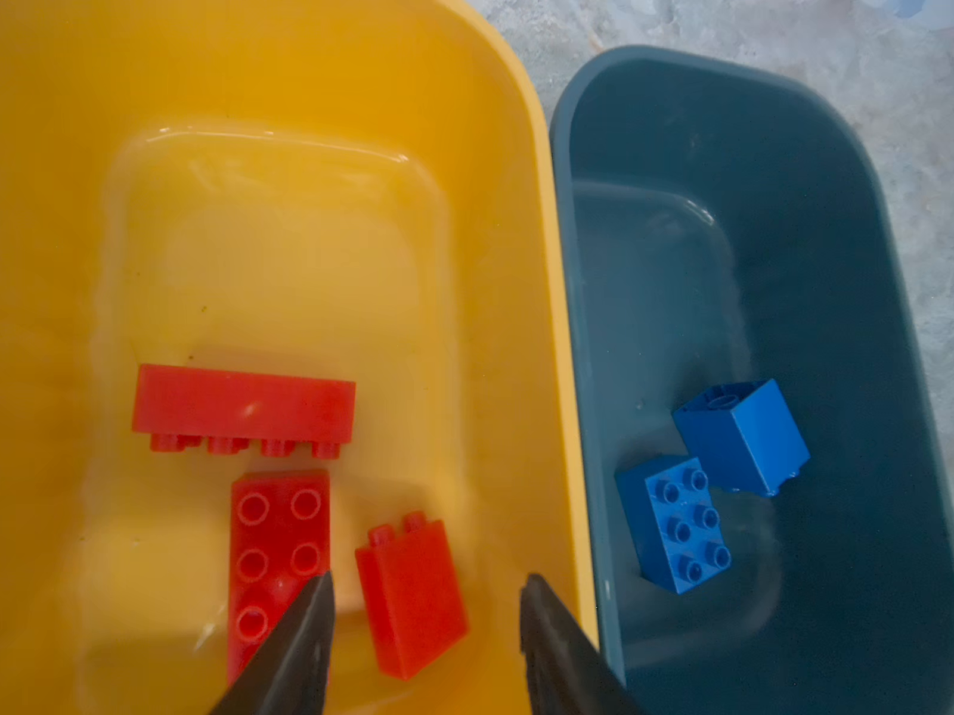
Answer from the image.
### Trimming the picture strip by strip from its top, does the small red lego seen at x=413, y=599 survive longer than the blue lego seen at x=663, y=490? Format: JSON
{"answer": "yes"}

### In top-left-origin pixel coordinates, is the y of the small red lego seen at x=413, y=599 minus the y of the blue lego seen at x=663, y=490 positive or negative? Format: JSON
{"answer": "positive"}

### Which one, the small red lego seen at x=413, y=599 or the blue lego seen at x=663, y=490, is not the leftmost of the two? Format: JSON
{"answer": "the blue lego"}

### Which way does the blue lego seen at x=663, y=490 travel if it's shoved inward, toward the photo's middle, left or right? Format: JSON
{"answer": "left"}

